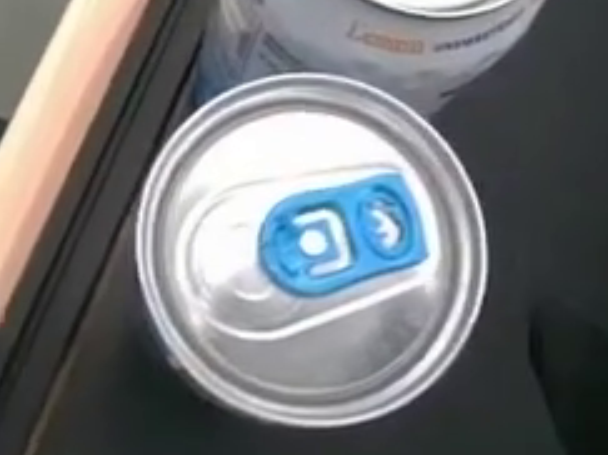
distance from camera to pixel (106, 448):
0.231 m.
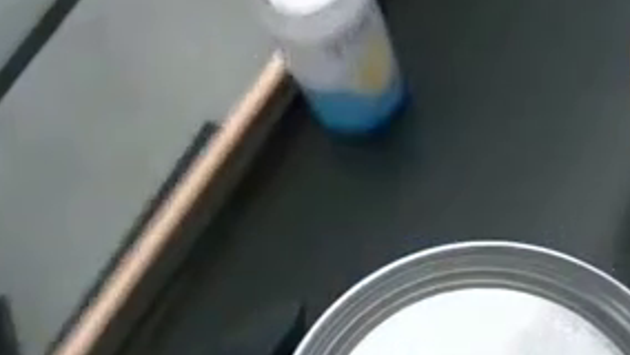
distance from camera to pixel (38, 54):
1.925 m.
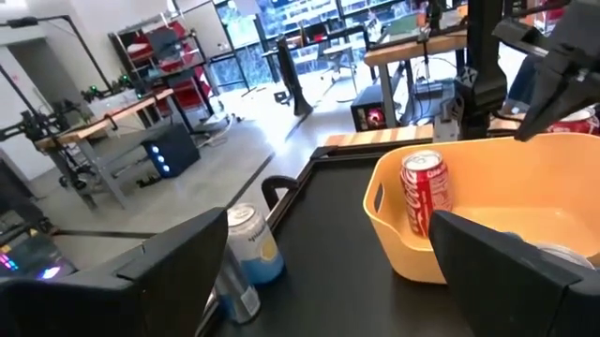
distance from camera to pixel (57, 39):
3.922 m.
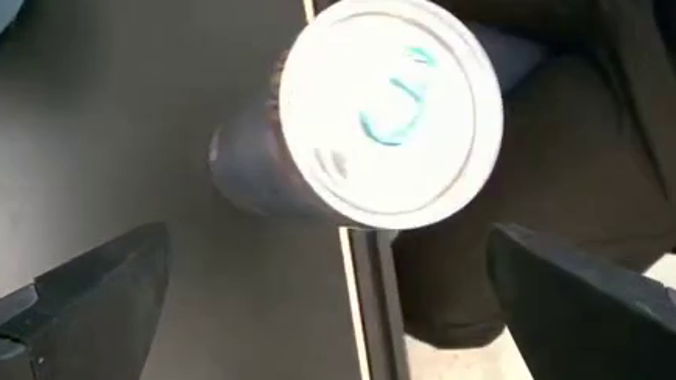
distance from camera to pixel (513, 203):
0.496 m.
